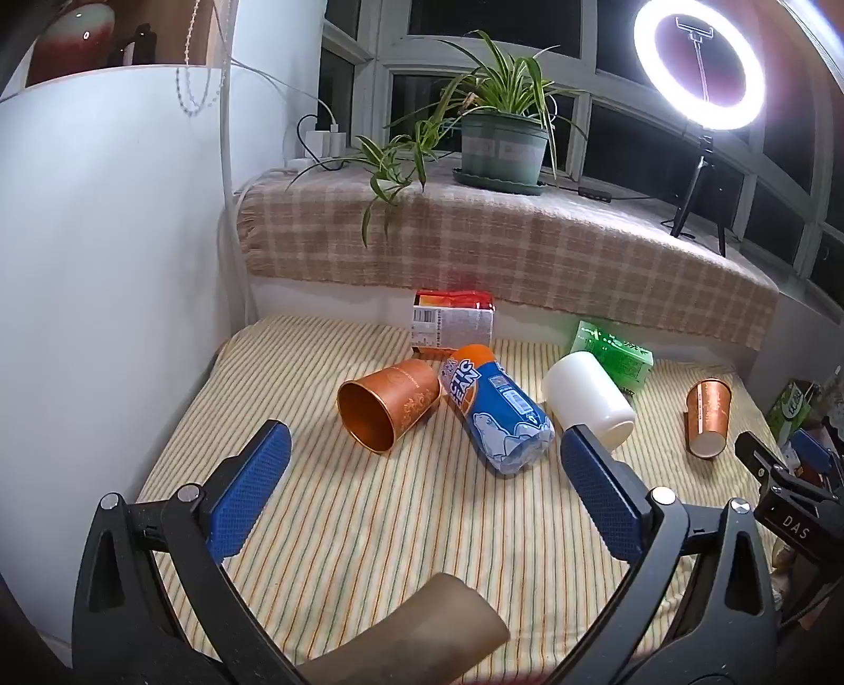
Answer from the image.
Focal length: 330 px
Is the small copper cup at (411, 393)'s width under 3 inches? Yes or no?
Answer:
Yes.
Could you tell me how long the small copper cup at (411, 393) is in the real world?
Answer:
About 4.0 inches.
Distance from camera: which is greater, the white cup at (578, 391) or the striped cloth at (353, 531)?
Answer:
The white cup.
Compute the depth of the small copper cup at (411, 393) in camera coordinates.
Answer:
About 11.5 inches.
